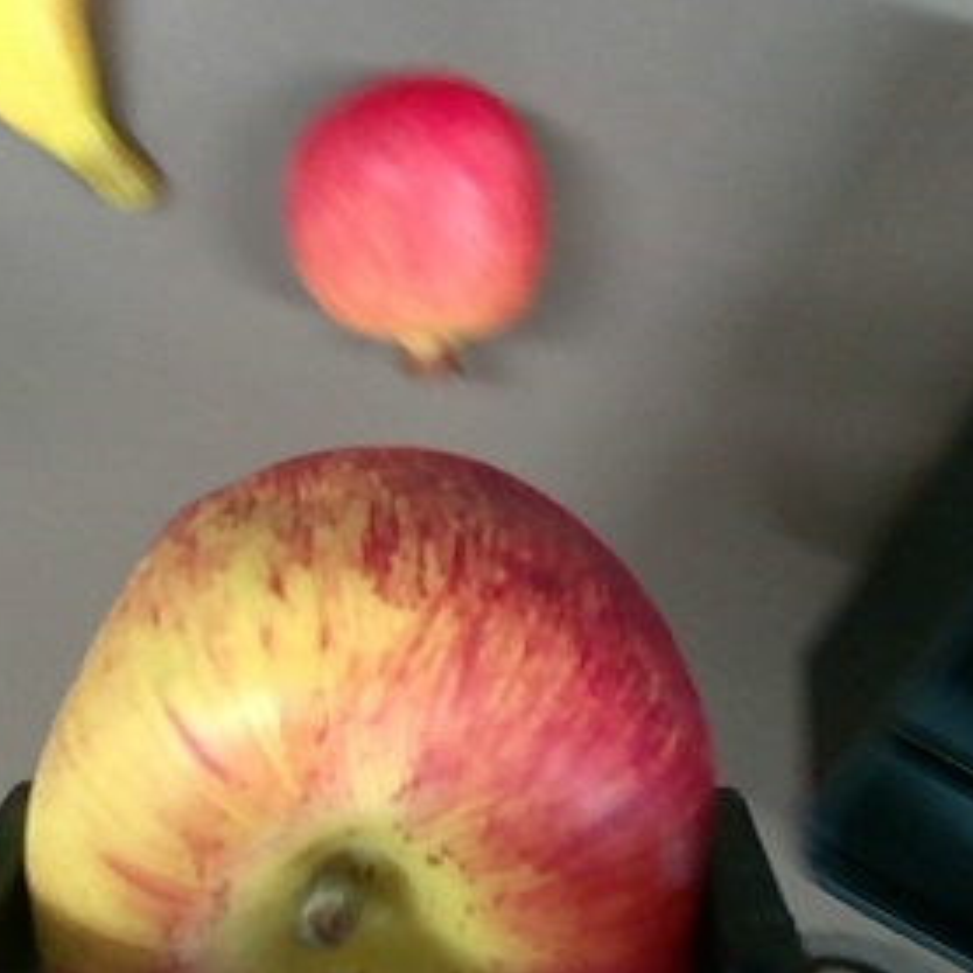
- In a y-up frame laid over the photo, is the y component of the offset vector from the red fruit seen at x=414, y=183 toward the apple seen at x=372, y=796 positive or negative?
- negative
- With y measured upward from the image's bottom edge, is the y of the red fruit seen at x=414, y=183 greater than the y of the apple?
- yes
